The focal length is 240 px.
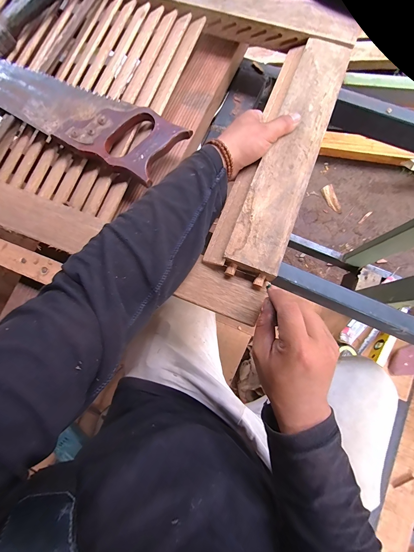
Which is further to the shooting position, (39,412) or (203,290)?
(203,290)

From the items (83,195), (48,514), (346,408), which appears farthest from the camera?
(346,408)

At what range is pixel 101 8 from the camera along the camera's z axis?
40.6 cm

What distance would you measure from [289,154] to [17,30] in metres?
0.487

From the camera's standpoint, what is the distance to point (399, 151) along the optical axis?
4.590ft

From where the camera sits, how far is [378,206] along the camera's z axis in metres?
1.523

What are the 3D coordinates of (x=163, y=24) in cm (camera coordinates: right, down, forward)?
(-7.2, -41.6, 39.9)

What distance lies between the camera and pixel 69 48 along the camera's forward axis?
0.391 metres

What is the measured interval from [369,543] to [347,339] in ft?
1.631

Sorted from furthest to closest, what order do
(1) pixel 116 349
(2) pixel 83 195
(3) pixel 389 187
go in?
(3) pixel 389 187, (2) pixel 83 195, (1) pixel 116 349

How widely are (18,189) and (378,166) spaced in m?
1.900

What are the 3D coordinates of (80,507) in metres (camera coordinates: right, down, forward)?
(-0.089, 0.163, 0.169)

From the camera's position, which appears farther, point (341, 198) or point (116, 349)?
point (341, 198)

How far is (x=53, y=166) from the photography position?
36.7cm

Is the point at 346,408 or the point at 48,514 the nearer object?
the point at 48,514

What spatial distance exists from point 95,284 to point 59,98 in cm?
32.8

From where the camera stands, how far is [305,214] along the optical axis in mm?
1554

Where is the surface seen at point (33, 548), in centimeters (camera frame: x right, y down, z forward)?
(-10.0, 15.7, 13.9)

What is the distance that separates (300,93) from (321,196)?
1391mm

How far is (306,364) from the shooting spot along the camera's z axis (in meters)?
0.212

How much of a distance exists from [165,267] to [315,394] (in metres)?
0.196

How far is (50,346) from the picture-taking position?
182 mm

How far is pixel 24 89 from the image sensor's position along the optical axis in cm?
35.8
